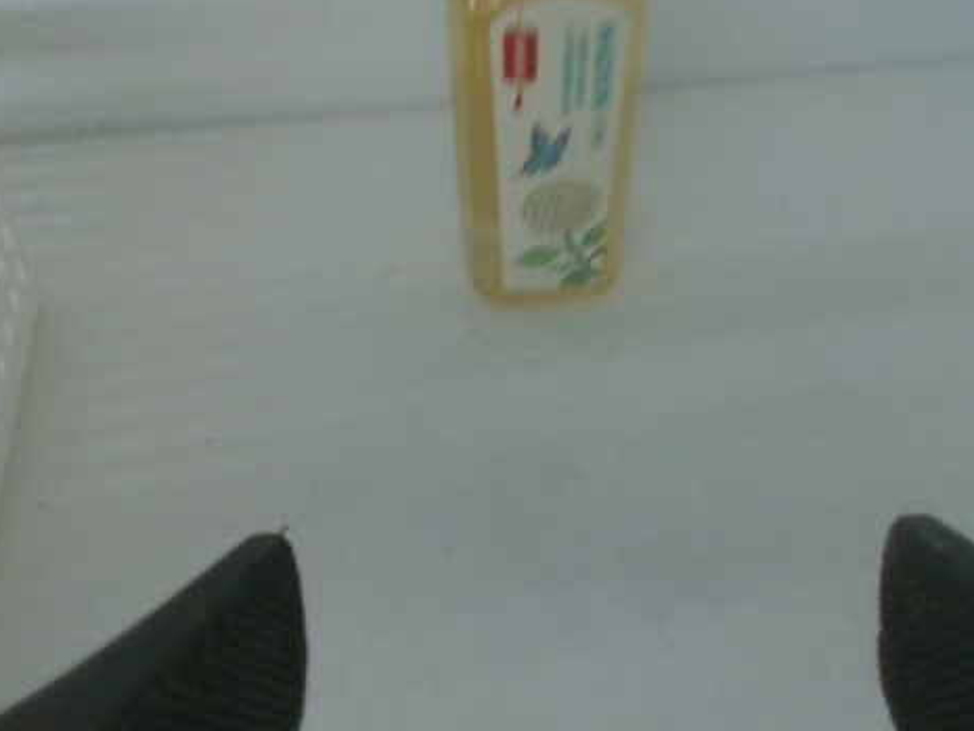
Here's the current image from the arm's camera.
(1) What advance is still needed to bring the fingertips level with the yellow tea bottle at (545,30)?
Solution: 19.3 cm
